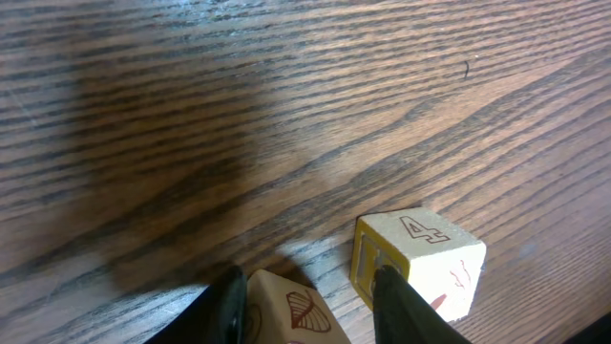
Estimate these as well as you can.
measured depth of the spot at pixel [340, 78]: 9.3 cm
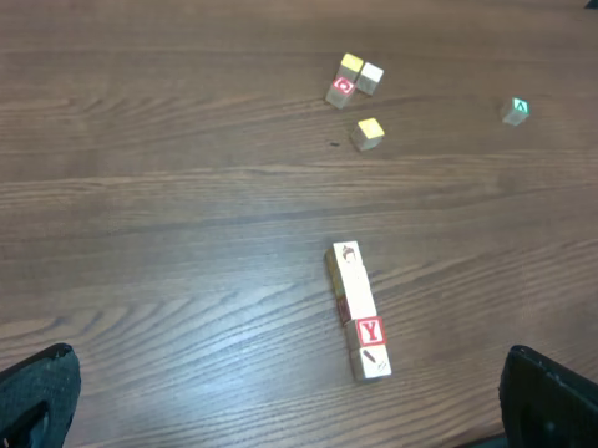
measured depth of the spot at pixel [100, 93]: 51.5 cm
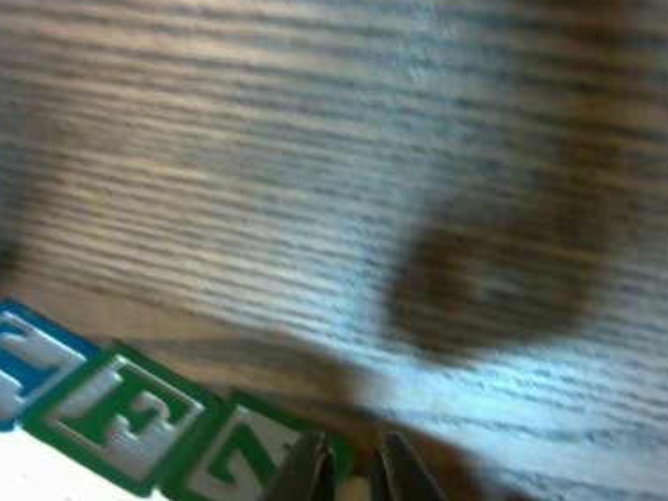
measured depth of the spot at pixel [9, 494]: 11.6 cm
